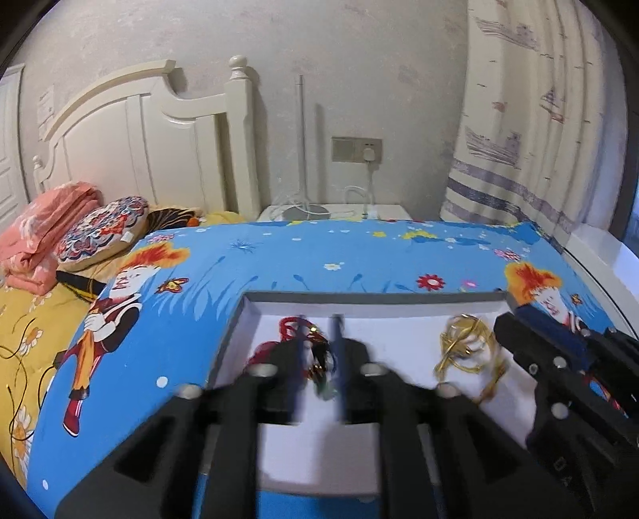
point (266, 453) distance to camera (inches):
5.2
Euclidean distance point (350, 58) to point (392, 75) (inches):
5.8
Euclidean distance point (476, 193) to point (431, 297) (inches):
18.8
